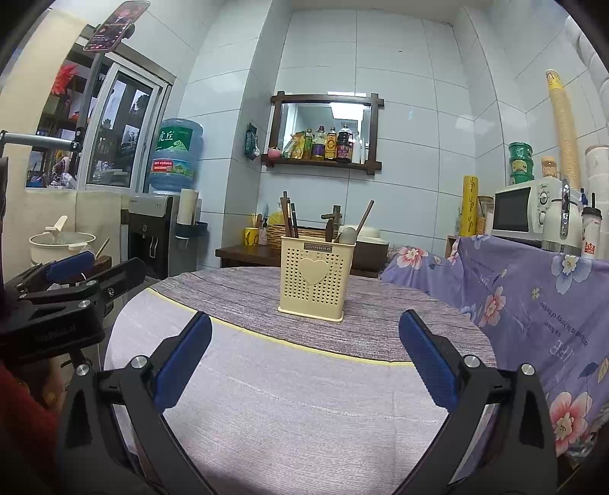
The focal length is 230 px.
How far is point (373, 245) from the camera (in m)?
0.934
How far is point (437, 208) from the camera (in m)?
1.300
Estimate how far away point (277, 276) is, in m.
0.723
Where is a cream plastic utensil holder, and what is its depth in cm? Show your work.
Pixel: (316, 267)
Edges: (280, 272), (347, 283)
Apparent span = sqrt((347 - 280)**2 + (283 - 272)**2) = 68 px
Real span ~ 12.9 cm
Depth = focal length * real span / apparent span = 230 * 12.9 / 68 = 43.6 cm
